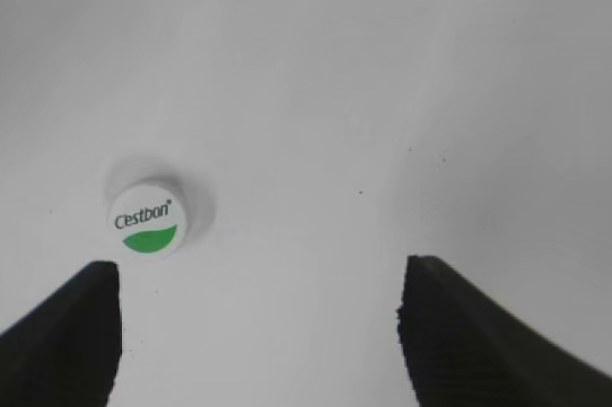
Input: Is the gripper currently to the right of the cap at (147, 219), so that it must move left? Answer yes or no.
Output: yes
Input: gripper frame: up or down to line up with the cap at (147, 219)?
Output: down
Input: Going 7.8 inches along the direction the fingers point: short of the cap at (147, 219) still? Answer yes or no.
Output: no
